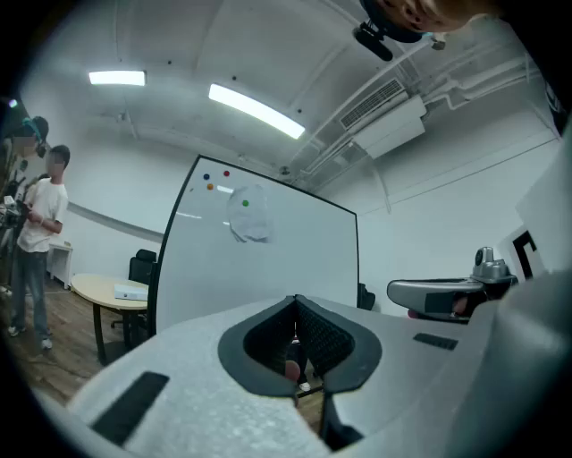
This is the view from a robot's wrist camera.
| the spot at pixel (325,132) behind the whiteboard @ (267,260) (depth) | 48.5 in |
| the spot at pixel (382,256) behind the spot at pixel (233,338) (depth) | 57.8 in |
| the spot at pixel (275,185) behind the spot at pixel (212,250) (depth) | 9.0 in |
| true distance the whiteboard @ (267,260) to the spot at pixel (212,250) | 10.5 in |
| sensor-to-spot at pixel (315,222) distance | 33.7 in |
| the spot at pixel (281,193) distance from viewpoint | 30.9 in |
